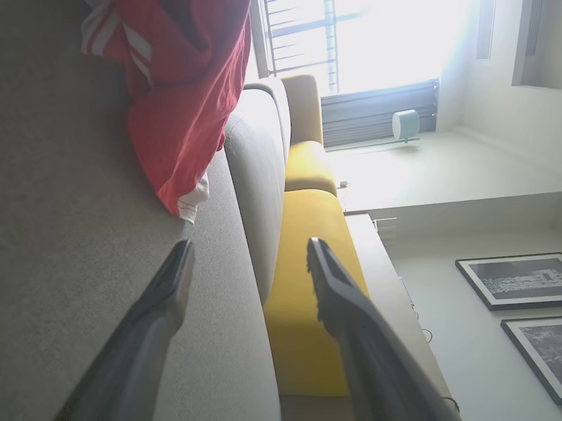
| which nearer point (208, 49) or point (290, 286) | Point (208, 49) |
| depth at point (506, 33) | 280.7 cm |
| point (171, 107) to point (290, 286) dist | 90.4 cm |
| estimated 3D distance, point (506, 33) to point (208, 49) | 372.1 cm |
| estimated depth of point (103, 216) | 16.2 cm |
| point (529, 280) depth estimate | 168.8 cm |
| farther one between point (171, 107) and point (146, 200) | Point (146, 200) |
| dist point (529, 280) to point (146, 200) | 214.0 cm |
